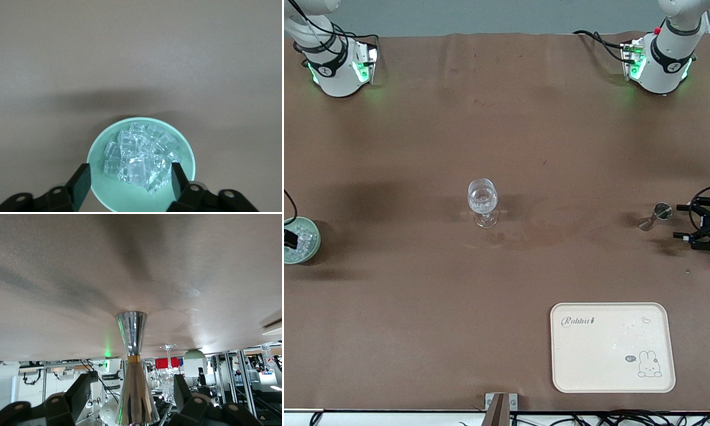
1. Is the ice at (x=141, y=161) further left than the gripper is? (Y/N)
N
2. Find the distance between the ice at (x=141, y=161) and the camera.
about 24.1 cm
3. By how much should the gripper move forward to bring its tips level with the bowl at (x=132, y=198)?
about 7.0 cm
